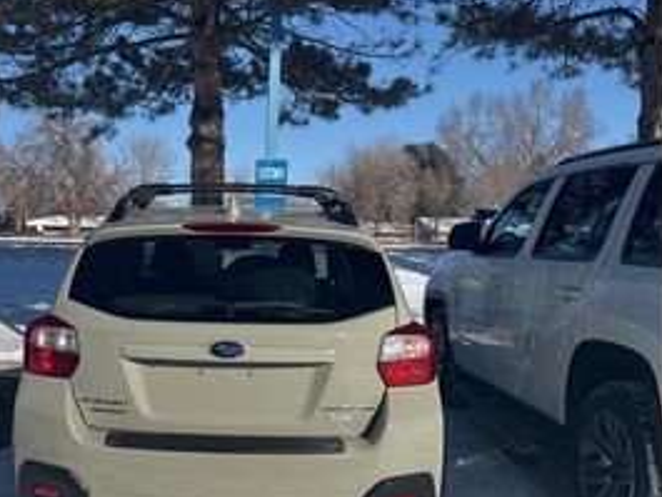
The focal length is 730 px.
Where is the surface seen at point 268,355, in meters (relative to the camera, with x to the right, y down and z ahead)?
(-0.23, 0.40, 2.67)

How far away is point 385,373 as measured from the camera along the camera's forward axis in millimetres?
2816

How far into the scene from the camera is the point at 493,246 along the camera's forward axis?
5.48 meters

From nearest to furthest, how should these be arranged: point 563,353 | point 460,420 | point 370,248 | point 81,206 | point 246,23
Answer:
point 370,248 → point 563,353 → point 460,420 → point 246,23 → point 81,206

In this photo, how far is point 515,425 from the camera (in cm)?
568

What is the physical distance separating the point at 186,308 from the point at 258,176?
7.80 metres

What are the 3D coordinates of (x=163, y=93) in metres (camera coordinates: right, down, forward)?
(-2.92, -2.67, 12.87)

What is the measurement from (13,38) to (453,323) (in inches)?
329

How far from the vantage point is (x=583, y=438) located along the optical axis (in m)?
3.69

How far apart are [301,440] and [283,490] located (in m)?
0.20

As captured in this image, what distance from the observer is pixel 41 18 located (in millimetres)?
10326

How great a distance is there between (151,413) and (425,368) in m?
1.07

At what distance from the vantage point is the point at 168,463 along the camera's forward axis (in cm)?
257

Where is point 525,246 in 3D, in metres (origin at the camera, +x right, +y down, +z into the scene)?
(1.18, 0.01, 4.80)

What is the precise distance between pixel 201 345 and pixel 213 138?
31.0 feet

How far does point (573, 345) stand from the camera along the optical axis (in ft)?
12.8

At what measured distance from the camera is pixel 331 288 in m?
3.28

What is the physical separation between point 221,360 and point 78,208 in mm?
55307

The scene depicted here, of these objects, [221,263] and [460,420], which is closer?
[221,263]

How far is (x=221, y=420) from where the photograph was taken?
8.62 feet

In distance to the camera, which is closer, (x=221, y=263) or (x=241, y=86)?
(x=221, y=263)

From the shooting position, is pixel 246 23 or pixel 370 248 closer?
pixel 370 248

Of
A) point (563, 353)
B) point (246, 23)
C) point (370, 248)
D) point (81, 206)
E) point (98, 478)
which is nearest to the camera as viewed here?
point (98, 478)
